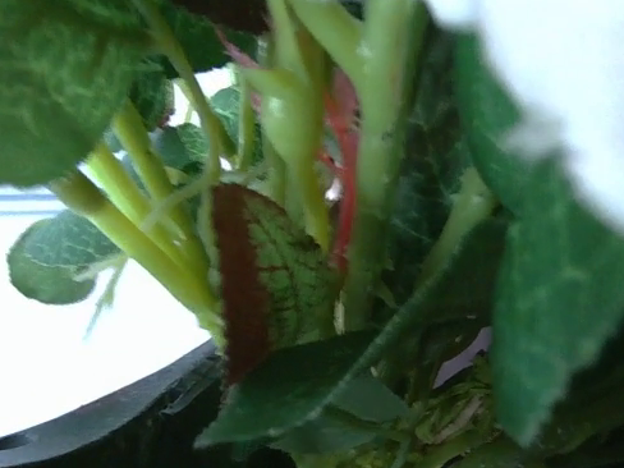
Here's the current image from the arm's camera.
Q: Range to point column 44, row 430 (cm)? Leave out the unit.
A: 8.0
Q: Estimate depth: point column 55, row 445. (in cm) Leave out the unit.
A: 7.2
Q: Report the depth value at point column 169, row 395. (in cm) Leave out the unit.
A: 9.5
